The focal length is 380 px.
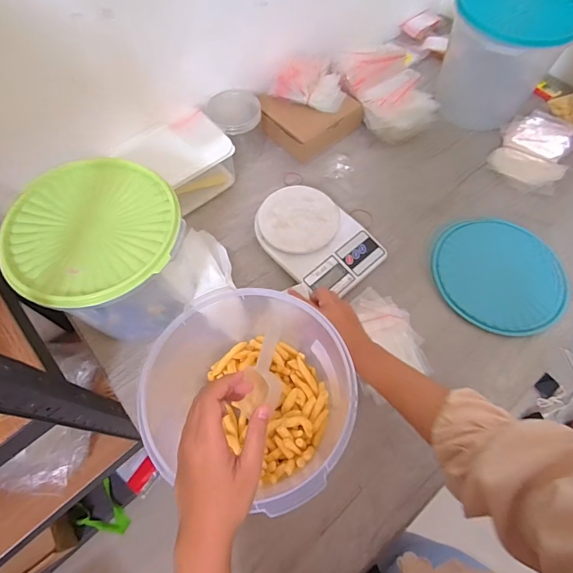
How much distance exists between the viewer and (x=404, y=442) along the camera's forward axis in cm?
52.0

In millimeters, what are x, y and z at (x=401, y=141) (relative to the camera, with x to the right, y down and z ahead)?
(225, -287, 748)

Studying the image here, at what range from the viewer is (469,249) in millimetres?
645

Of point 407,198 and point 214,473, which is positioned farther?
point 407,198

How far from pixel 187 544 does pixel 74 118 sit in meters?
0.609

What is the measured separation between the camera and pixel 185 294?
61.3 centimetres

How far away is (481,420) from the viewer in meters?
0.365

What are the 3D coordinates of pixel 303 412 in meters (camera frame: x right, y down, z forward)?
(0.022, 0.161, 0.495)

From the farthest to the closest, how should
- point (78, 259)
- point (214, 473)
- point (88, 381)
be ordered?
point (88, 381)
point (78, 259)
point (214, 473)

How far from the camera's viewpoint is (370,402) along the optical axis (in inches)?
21.19

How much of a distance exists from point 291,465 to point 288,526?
0.087 meters

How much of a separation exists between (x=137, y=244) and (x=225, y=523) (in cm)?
30.7

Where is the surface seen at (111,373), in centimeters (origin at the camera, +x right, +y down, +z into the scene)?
(-26.2, 13.0, 58.0)

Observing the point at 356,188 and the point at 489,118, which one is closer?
the point at 356,188

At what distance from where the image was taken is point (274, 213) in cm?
66.0

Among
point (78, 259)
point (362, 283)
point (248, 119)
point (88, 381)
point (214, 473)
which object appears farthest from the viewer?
point (88, 381)

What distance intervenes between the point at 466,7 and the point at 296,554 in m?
0.867

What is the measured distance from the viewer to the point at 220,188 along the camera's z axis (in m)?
0.718

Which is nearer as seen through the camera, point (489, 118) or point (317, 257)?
point (317, 257)

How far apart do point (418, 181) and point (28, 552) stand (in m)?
1.247

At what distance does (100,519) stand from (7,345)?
77.4 cm

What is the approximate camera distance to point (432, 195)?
0.727 metres

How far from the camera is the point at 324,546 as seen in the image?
18.49 inches
